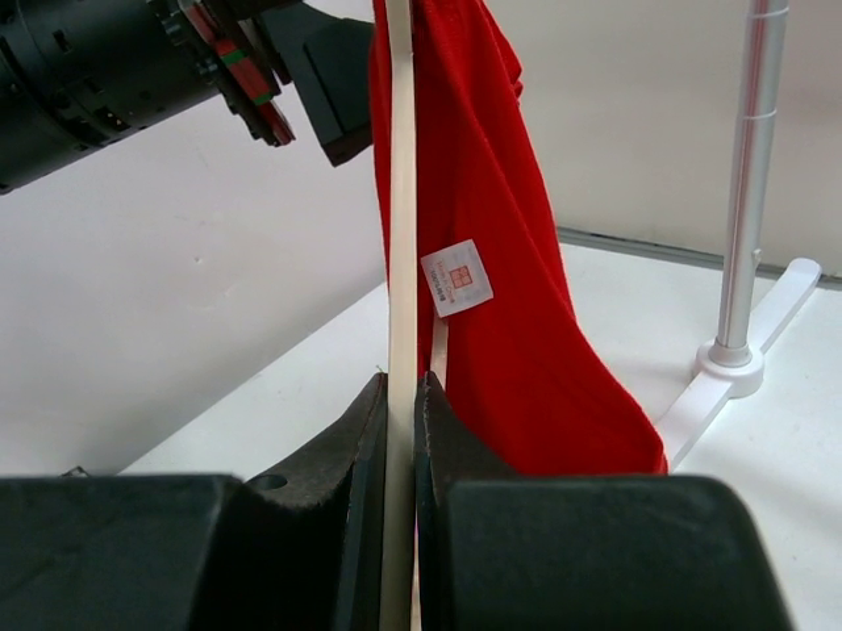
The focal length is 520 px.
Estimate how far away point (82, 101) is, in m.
0.188
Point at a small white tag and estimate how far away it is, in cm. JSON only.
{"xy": [457, 279], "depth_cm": 19.4}
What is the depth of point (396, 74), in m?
0.149
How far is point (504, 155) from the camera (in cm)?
18.7
